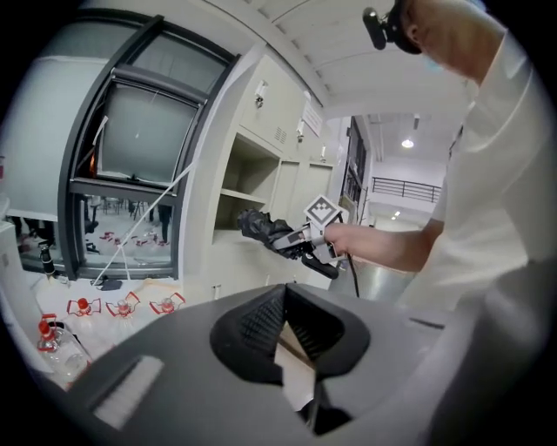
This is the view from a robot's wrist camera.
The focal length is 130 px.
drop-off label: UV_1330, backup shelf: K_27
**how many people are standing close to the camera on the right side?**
there's one person close by on the right.

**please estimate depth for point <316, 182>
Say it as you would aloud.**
Fifty-four centimetres.

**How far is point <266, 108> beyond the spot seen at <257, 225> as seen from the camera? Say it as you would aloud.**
Nine centimetres.

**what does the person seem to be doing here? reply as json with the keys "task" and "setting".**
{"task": "using a hand-held gripper near an open cabinet", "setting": "a lab-like room"}

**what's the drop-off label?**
it's UV_1330

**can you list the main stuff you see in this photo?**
there's a pale cabinet with an open compartment, a dark-framed window, clear bottles with red tops, a person in a white top, and black gripper jaws.

